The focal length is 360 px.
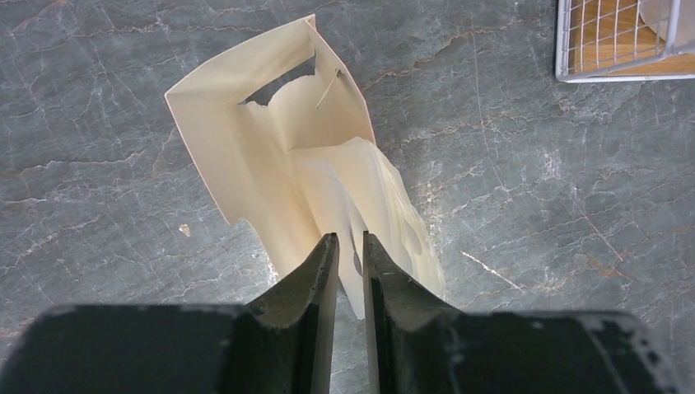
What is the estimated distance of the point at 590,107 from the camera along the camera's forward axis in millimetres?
263

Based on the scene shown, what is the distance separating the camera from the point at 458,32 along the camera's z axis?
243 millimetres

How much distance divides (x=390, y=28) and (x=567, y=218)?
0.200 meters

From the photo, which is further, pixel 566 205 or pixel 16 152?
pixel 566 205

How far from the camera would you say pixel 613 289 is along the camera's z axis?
0.294 meters

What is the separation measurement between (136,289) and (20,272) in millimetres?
72

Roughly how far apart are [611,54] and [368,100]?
0.175 metres

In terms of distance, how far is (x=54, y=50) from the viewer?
0.719ft

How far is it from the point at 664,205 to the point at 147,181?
39.7 centimetres

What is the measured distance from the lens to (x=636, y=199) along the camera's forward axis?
28.1cm

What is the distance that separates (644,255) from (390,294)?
317mm

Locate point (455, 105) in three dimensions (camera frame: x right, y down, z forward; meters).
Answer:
(0.077, -0.065, 0.252)

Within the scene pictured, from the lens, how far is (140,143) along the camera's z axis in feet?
0.766

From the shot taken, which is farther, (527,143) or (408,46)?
(527,143)

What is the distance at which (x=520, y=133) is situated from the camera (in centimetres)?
26.1

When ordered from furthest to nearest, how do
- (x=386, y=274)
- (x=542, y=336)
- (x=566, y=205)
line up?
(x=566, y=205)
(x=386, y=274)
(x=542, y=336)

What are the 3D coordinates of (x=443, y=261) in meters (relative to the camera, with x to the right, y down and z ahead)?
(0.074, 0.050, 0.272)

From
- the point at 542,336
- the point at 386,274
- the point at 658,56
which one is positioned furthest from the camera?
the point at 658,56

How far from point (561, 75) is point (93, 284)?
0.357 meters

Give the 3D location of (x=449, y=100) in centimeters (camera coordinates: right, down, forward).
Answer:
(7.2, -6.9, 25.1)

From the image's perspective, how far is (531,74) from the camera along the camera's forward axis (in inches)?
10.00

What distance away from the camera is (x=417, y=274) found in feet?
0.528

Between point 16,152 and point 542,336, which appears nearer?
point 542,336
